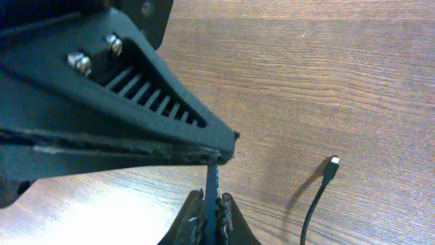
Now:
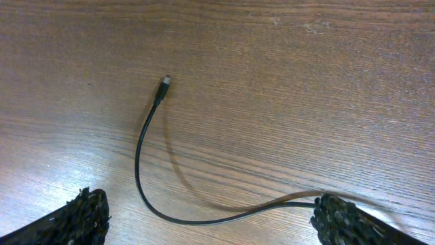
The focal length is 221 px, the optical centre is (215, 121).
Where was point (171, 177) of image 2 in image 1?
out of view
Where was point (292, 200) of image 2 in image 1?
out of view
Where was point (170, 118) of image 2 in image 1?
[334, 200]
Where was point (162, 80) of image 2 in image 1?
[330, 160]
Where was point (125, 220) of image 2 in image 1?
out of view
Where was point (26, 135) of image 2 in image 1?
[152, 191]
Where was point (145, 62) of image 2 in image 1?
[309, 139]
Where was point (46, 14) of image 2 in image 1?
[207, 85]
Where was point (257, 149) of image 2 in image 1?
out of view
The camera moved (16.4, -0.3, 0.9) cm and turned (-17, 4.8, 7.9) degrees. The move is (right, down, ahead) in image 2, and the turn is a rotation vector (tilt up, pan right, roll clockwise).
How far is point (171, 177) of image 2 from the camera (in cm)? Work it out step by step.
Match in image 1: out of view, so can't triangulate
Depth ~ 26.0 cm
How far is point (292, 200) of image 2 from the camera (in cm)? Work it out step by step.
Match in image 1: out of view, so can't triangulate
Depth ~ 22.5 cm
